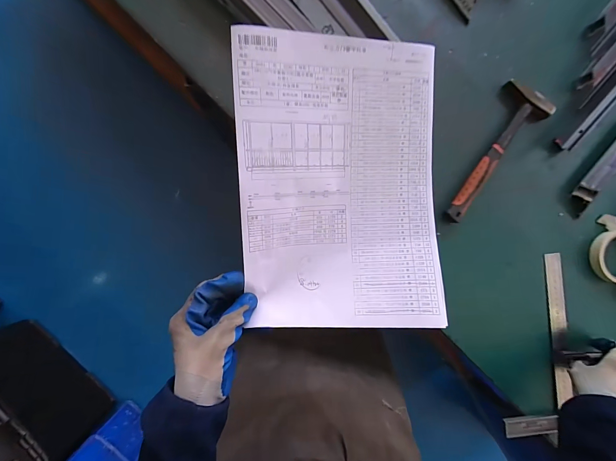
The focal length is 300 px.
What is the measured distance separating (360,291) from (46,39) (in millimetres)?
2379

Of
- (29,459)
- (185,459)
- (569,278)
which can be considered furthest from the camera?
(29,459)

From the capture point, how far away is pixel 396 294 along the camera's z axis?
31.0 cm

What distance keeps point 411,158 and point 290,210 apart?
14.5 centimetres

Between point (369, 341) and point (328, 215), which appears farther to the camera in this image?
point (369, 341)

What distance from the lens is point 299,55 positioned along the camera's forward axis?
0.283 m

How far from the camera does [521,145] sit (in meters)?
0.533

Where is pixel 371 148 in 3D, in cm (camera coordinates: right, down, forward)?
(6.8, -8.8, 32.1)

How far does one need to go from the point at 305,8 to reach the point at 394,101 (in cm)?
27.4

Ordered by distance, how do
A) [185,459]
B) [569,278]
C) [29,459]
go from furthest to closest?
[29,459] → [569,278] → [185,459]

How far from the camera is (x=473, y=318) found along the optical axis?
0.636 meters

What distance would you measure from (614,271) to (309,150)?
595 millimetres

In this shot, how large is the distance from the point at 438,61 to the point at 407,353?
3.893ft

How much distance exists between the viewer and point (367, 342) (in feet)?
2.091

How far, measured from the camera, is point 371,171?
32.6 centimetres

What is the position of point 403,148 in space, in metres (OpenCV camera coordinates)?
(0.104, -0.089, 0.324)

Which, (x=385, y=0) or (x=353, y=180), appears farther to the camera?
(x=385, y=0)

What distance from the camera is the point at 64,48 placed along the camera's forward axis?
177.0cm

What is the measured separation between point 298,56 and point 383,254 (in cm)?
21.7

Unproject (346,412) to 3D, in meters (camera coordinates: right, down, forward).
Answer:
(0.056, 0.265, 0.435)

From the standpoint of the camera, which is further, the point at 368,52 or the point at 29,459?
the point at 29,459

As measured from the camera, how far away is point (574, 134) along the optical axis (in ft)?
1.593

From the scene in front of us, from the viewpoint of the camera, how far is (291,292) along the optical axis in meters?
0.325
